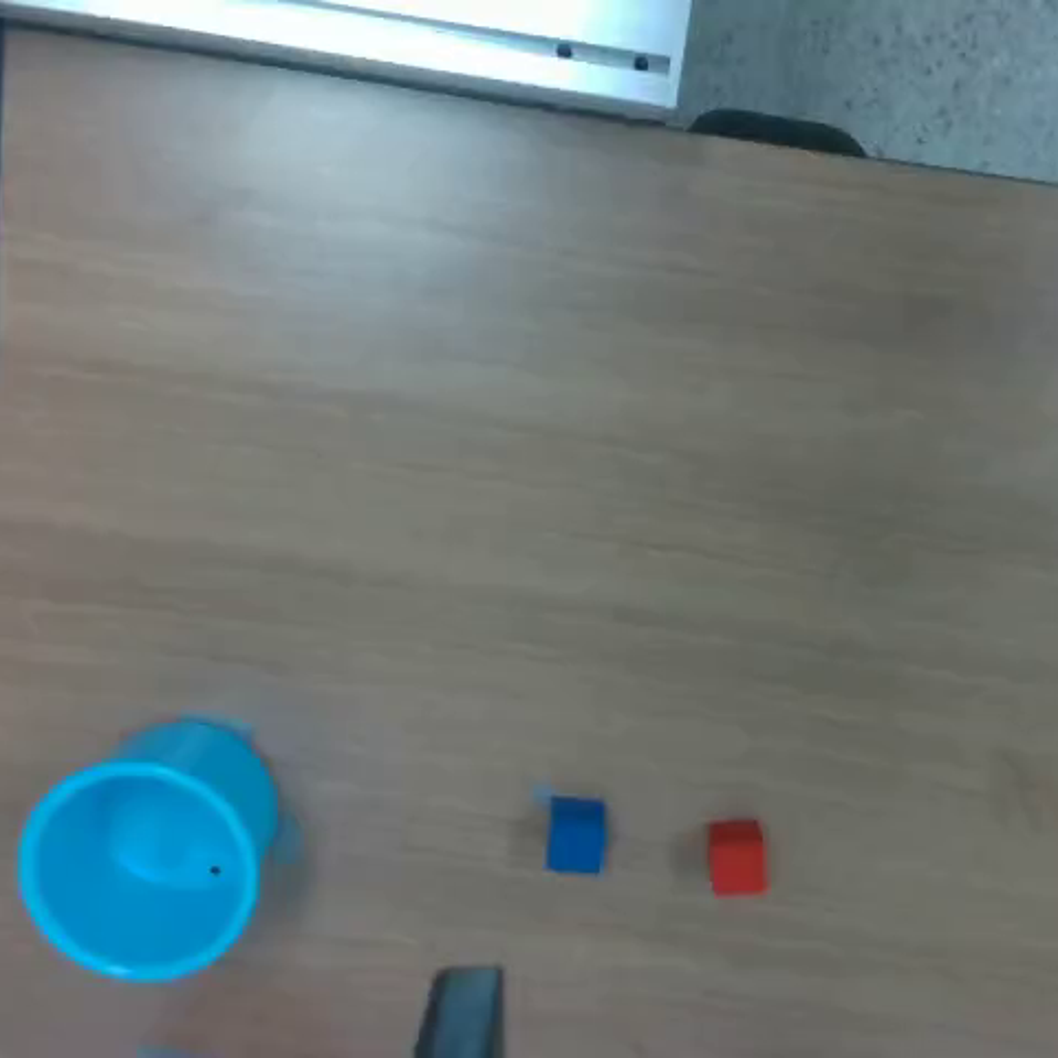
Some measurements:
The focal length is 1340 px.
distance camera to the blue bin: 64 cm
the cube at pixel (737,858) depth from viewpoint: 62 cm
